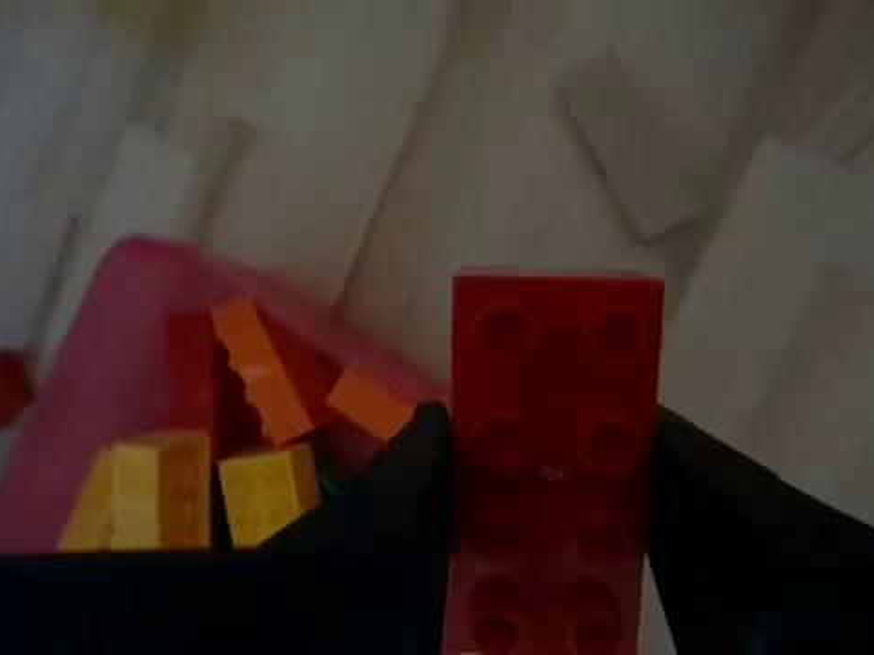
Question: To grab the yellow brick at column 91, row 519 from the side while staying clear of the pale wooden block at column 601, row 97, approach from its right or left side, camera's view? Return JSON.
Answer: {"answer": "left"}

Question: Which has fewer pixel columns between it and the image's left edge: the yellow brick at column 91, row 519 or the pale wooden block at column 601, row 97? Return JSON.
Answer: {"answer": "the yellow brick"}

